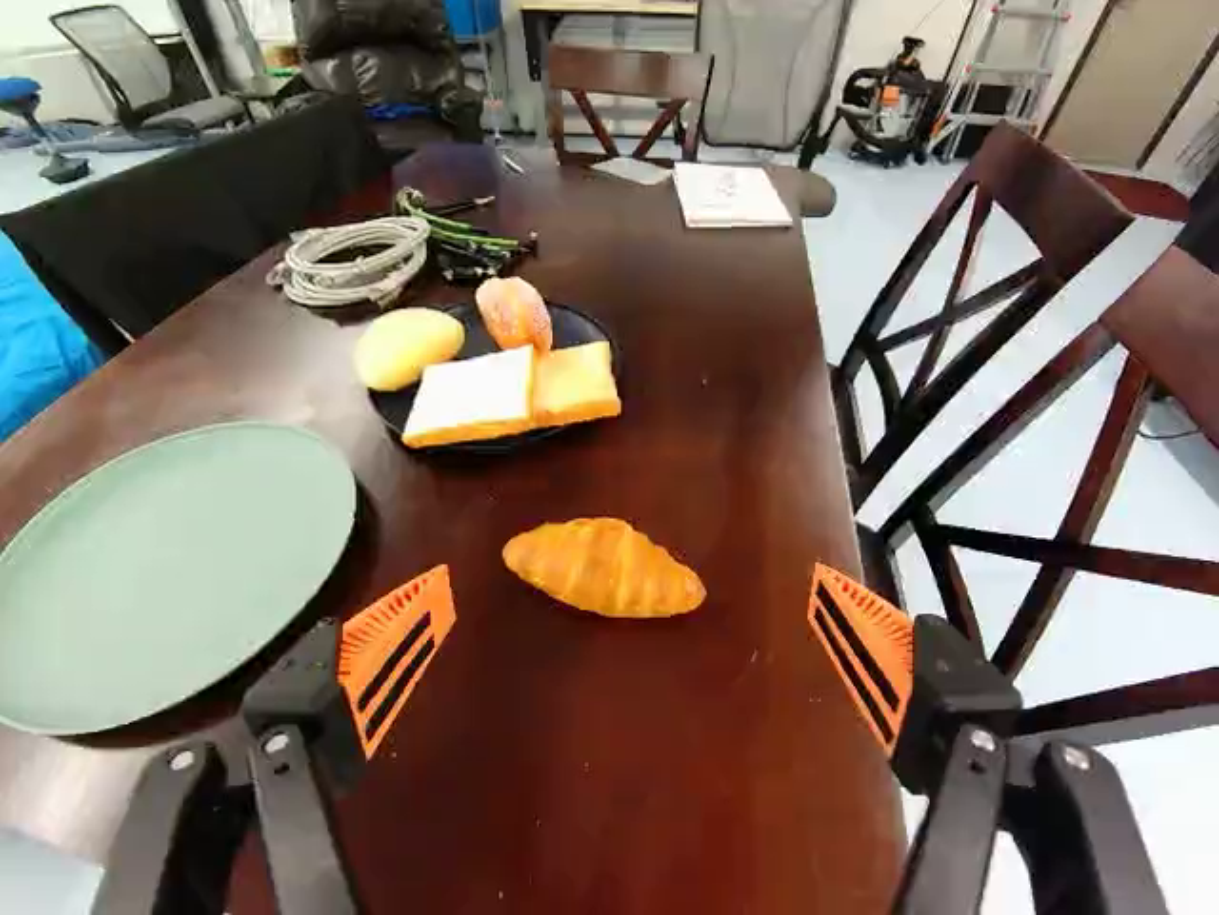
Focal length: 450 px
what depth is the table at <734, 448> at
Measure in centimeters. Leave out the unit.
41.6
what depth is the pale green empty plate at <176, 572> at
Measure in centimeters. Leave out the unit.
31.0
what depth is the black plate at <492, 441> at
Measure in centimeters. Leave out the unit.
40.4
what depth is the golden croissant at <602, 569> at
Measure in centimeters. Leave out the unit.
29.5
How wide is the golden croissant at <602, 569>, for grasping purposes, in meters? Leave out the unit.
0.065
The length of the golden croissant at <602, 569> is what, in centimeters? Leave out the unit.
12.6
